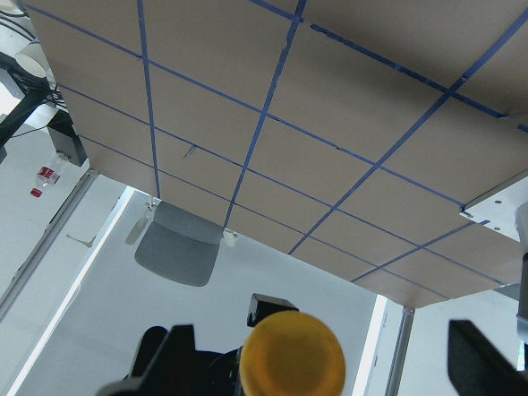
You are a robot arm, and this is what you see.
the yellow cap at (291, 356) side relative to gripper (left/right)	left
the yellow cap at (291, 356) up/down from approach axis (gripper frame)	down by 3 cm
